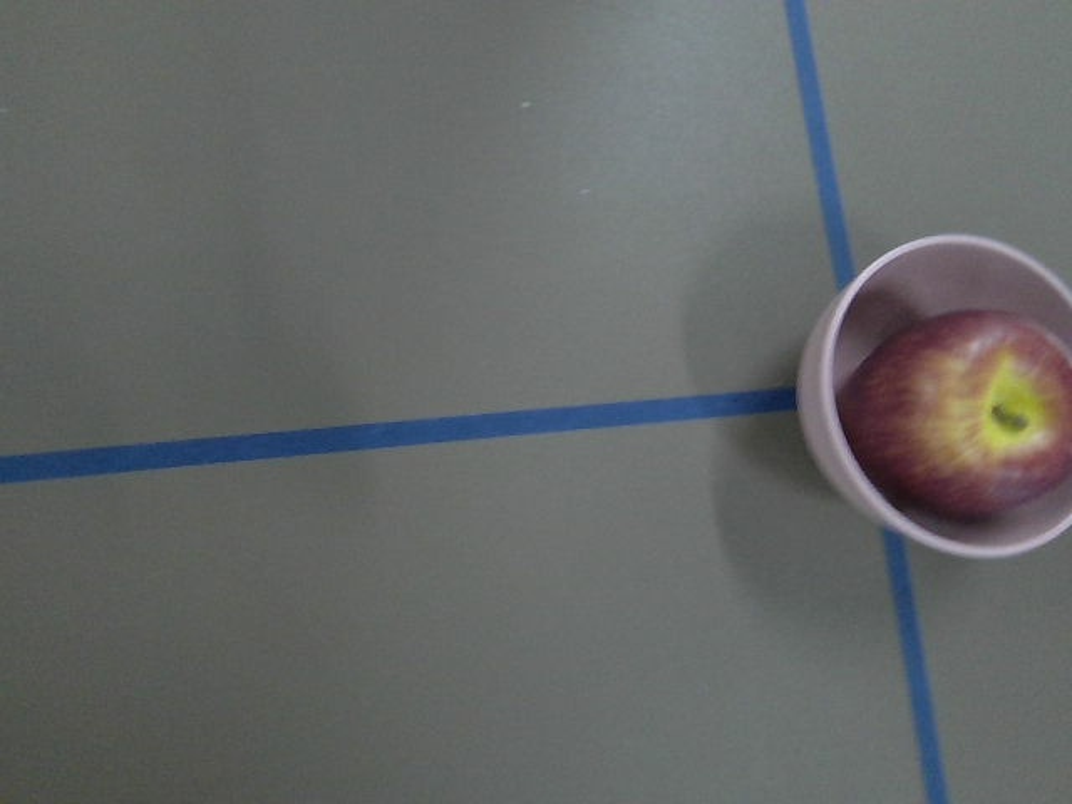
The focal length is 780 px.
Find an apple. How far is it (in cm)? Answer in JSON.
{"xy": [955, 411], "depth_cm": 27.4}
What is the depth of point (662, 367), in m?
0.32
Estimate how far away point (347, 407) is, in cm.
30.0
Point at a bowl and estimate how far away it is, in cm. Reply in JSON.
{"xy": [935, 275], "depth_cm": 30.0}
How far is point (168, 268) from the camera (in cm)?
29.6
